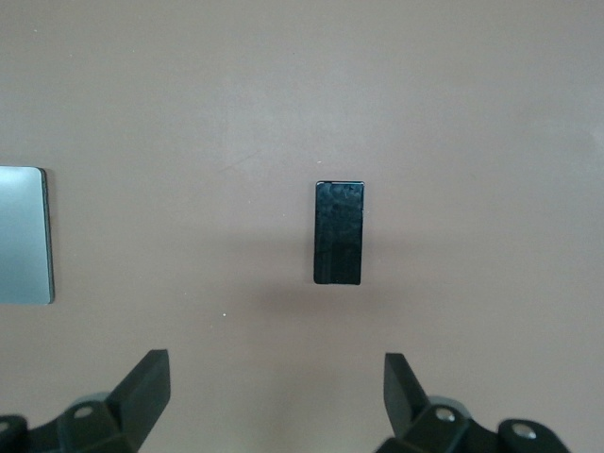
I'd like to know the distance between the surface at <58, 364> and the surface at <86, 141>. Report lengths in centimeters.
Around 36.1 centimeters, point to point.

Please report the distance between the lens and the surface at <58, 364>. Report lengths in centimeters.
Looks like 58.3 centimeters.

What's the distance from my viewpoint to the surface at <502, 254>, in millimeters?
About 562 millimeters from the camera.

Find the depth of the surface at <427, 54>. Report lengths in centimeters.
52.0 centimeters, roughly.

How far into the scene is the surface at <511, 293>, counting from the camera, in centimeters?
Somewhere near 57.1 centimeters.

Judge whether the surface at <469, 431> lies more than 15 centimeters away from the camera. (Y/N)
N

